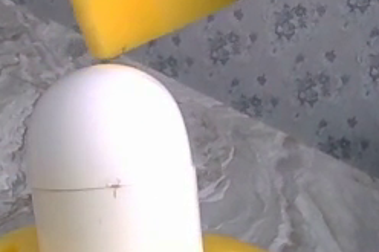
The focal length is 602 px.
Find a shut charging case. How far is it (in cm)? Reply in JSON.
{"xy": [114, 200], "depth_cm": 6.8}
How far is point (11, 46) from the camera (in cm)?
65.4
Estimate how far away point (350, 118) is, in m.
0.710
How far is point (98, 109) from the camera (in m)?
0.073
